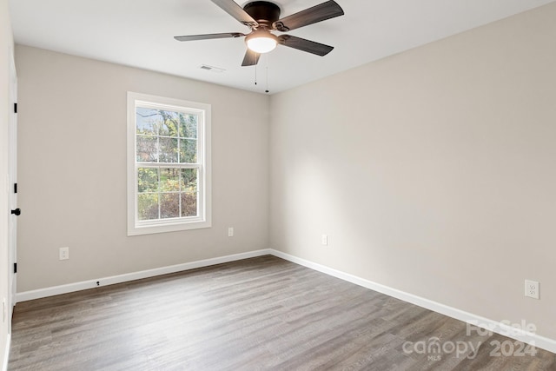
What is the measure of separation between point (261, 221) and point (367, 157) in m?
2.05

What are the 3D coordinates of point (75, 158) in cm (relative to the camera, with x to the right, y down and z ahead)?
(-219, -29, 334)

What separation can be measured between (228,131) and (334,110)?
156cm

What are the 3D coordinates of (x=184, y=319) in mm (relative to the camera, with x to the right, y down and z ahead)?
(-818, 1172, 2713)

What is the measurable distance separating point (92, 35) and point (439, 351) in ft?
12.8

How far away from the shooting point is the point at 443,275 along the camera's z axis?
2871 mm

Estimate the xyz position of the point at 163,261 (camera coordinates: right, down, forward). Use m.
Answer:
(-1.46, 0.96, 3.94)

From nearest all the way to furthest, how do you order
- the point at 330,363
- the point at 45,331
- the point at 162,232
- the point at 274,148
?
the point at 330,363
the point at 45,331
the point at 162,232
the point at 274,148

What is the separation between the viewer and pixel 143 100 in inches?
148

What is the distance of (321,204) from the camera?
4082 millimetres

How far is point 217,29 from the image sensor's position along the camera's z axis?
274 centimetres

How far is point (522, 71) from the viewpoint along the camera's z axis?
7.84ft

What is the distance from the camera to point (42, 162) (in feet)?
10.4

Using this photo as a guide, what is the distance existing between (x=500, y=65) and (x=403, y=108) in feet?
2.83

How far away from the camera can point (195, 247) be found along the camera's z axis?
4.21 m

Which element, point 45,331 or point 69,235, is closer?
point 45,331

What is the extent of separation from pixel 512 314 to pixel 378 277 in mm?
1223

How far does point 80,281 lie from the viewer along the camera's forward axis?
11.0 ft

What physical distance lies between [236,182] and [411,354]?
3.13 m

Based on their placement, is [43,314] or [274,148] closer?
[43,314]

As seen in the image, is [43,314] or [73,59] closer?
[43,314]

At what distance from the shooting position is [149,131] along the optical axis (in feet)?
12.9

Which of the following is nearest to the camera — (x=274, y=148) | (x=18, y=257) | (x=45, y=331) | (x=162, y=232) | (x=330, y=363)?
(x=330, y=363)
